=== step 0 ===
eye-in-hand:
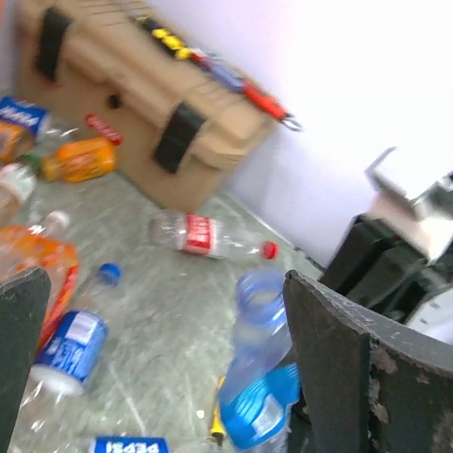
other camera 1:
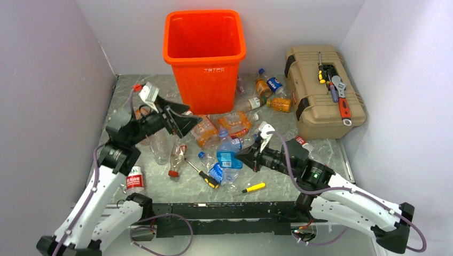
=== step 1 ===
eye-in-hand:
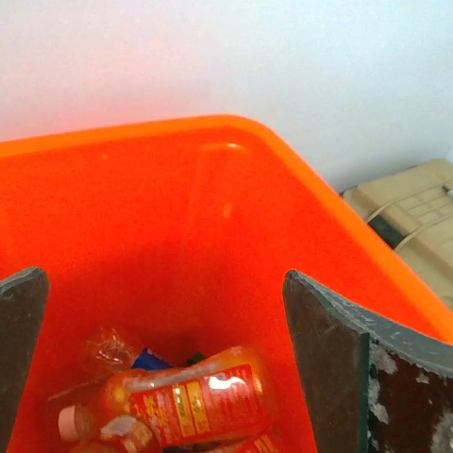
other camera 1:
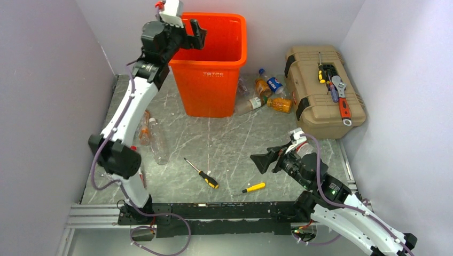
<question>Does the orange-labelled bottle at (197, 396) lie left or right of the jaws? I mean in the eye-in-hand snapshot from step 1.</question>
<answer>right</answer>
